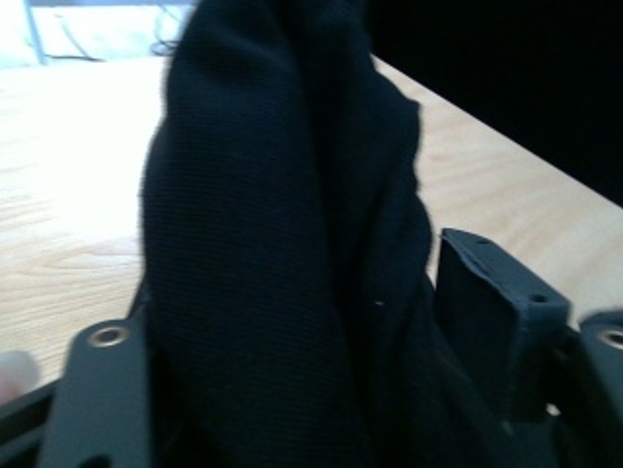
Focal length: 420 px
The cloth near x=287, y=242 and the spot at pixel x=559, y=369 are 2.1 inches apart.
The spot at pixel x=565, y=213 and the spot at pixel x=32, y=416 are 15.2 inches apart.
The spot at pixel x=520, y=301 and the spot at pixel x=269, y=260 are 1.9 inches apart.
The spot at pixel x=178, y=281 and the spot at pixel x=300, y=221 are 0.8 inches apart.
